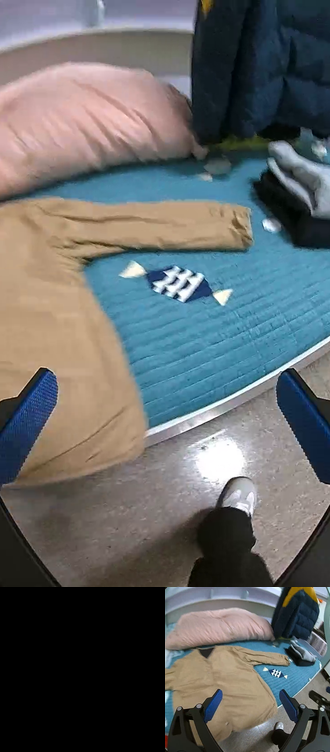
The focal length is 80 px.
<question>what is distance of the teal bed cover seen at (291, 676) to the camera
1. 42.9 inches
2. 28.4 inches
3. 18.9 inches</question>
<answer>3</answer>
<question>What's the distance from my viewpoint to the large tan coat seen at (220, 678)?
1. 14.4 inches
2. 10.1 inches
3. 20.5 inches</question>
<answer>1</answer>
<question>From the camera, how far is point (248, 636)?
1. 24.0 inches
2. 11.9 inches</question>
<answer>1</answer>
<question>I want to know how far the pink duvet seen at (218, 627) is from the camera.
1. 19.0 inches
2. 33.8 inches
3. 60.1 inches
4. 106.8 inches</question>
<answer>1</answer>
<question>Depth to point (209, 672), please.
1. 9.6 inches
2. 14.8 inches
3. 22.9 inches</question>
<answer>2</answer>
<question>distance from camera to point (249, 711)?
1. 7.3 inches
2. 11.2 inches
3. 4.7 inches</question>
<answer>2</answer>
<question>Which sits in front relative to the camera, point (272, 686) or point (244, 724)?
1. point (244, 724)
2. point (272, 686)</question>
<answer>1</answer>
